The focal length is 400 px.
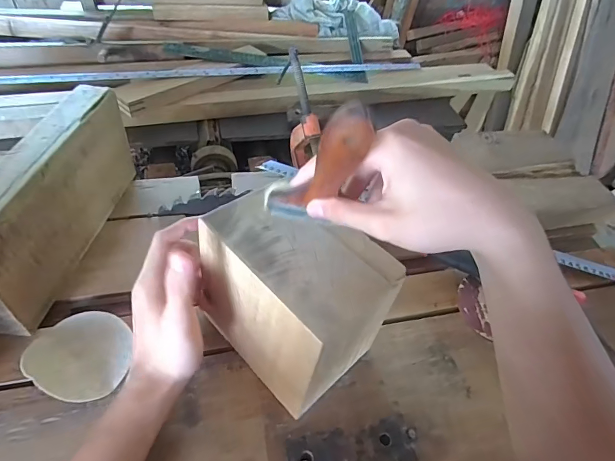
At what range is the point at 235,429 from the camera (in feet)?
1.156

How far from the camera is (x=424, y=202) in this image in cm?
24.5

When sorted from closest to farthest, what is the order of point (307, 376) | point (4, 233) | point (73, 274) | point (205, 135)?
point (307, 376) < point (4, 233) < point (73, 274) < point (205, 135)

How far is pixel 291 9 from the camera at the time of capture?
1.096 m

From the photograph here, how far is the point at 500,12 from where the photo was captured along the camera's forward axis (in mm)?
2372

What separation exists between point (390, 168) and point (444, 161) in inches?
1.28

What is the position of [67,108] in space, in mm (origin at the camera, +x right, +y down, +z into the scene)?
(-267, -135, 442)

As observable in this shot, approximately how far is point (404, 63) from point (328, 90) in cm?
27.7

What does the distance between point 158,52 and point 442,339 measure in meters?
0.851

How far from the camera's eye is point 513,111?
2.281m

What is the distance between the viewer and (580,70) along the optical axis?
201.1 cm

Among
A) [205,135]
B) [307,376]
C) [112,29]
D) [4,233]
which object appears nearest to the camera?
[307,376]

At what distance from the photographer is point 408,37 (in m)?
2.589

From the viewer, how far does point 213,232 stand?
32.2 centimetres

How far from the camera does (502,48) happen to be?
2.388m

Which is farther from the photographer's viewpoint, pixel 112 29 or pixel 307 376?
pixel 112 29

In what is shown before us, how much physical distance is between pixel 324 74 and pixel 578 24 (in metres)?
1.803

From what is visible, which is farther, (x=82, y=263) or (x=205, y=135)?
(x=205, y=135)

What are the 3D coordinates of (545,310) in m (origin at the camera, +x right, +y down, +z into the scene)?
(0.149, 0.050, 0.248)

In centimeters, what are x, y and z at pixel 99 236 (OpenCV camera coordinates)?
(-25.7, 0.8, 49.0)

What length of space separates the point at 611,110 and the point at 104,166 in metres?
2.566

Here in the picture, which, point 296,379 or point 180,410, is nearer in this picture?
point 296,379

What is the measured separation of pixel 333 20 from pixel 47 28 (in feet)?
2.363
